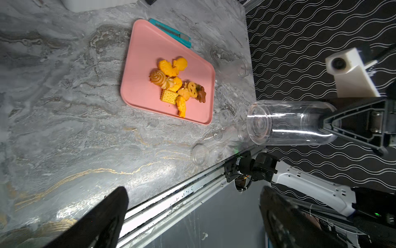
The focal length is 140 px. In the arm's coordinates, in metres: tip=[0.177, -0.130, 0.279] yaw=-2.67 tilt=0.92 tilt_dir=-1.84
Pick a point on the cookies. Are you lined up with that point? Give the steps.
Cookies: at (176, 86)
Spot straight below the gripper: (110, 159)
Offset right in the image ~ 0.142 m
Offset up in the image ~ 0.180 m
Image right, in the arm's axes = (cos(yaw), sin(yaw)) = (cos(-2.67), sin(-2.67)) = (-0.891, -0.454)
Image up, in the arm's axes = (-sin(yaw), cos(yaw)) = (0.454, -0.891)
Move = offset right * image right + offset up * image up = 0.142 * (-0.891, -0.454) + 0.180 * (0.454, -0.891) = (-0.045, -0.225) m
Target = tip + move = (0.177, -0.130) + (-0.045, -0.225) = (0.132, -0.355) m
Distance to move = sqrt((-0.045)**2 + (-0.225)**2) = 0.229 m
Lined up (within 0.02 m)? 0.229 >= 0.02, so no
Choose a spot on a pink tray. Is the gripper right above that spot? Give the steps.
Pink tray: at (146, 53)
Spot straight below the gripper: (110, 159)
Offset right in the image ~ 0.059 m
Offset up in the image ~ 0.245 m
Image right, in the arm's axes = (cos(yaw), sin(yaw)) = (cos(-2.67), sin(-2.67)) = (-0.891, -0.454)
Image up, in the arm's axes = (-sin(yaw), cos(yaw)) = (0.454, -0.891)
Move = offset right * image right + offset up * image up = 0.059 * (-0.891, -0.454) + 0.245 * (0.454, -0.891) = (0.059, -0.245) m
Target = tip + move = (0.177, -0.130) + (0.059, -0.245) = (0.236, -0.375) m
Distance to move = sqrt(0.059**2 + (-0.245)**2) = 0.252 m
Lined up (within 0.02 m)? 0.252 >= 0.02, so no
